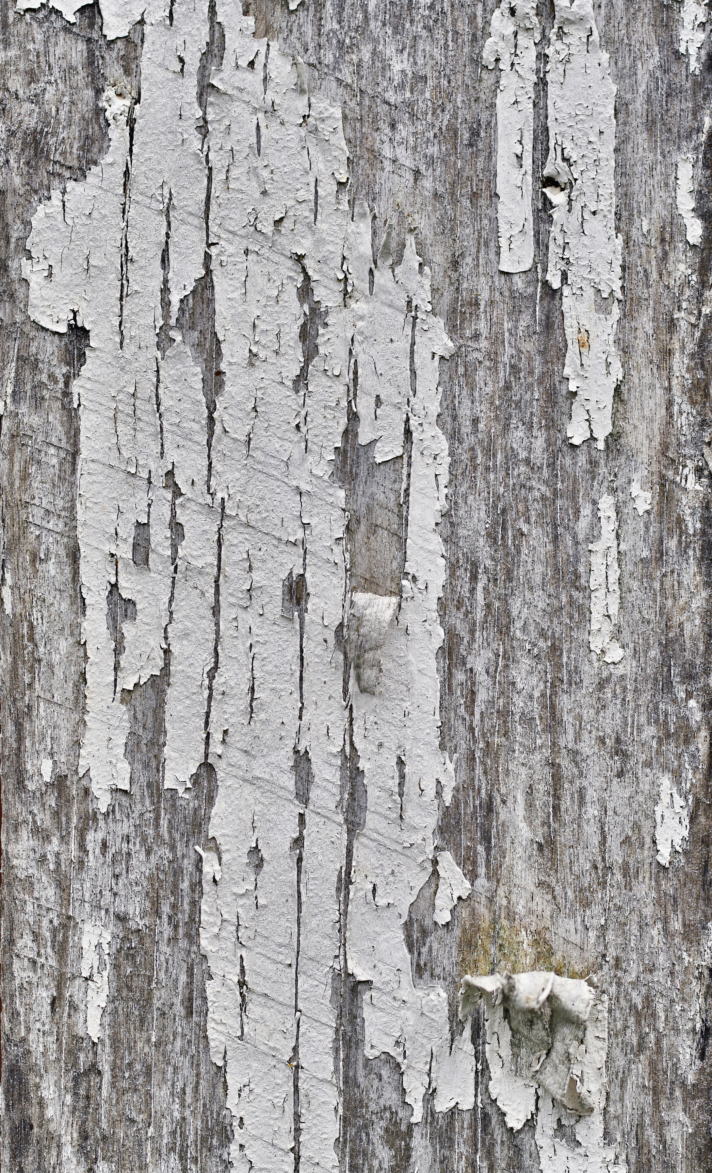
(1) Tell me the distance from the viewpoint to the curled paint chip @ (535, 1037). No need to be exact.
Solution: about 148 millimeters
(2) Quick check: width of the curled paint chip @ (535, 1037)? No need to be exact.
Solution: about 23 millimeters
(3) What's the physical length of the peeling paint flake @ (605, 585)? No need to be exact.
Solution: about 28 millimeters
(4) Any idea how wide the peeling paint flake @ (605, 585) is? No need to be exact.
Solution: about 5 millimeters
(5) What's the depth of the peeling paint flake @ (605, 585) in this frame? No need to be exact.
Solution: about 153 millimeters
